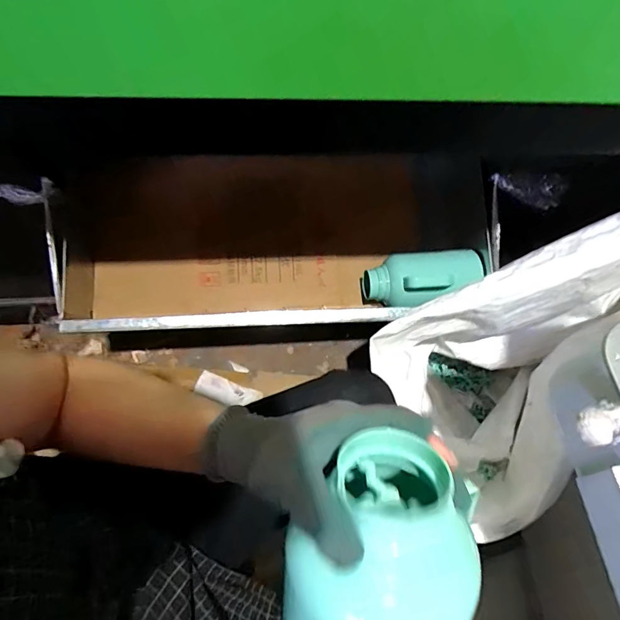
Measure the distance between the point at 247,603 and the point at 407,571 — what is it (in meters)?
0.347

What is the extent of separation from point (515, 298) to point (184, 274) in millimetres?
624

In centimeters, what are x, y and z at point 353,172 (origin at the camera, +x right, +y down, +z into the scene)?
(8.1, -25.8, 77.6)

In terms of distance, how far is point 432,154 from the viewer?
76.0 centimetres

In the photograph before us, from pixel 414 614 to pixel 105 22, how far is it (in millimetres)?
380

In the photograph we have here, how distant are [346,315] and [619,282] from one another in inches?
18.50

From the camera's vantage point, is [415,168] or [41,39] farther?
[415,168]

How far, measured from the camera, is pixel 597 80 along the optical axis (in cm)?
49.5

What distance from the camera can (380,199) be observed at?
2.854ft

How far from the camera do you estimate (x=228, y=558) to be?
0.464 meters

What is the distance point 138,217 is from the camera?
2.575 feet

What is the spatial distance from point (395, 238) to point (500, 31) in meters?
0.587

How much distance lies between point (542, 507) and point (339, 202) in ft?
2.075

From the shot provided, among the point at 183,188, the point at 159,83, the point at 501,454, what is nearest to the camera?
the point at 159,83

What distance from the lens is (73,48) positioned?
270 mm

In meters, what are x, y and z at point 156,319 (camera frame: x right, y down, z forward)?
(-0.271, 0.016, 0.725)

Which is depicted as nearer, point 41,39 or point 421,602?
point 421,602

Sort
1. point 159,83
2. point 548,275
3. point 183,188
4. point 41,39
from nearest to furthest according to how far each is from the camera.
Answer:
point 41,39
point 159,83
point 548,275
point 183,188

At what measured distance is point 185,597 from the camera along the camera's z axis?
1.303ft

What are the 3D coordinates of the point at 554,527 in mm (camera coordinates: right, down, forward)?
(519, 463, 875)

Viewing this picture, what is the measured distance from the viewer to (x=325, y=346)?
3.184 feet

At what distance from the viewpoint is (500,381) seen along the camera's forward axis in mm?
1016

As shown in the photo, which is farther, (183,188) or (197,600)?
(183,188)
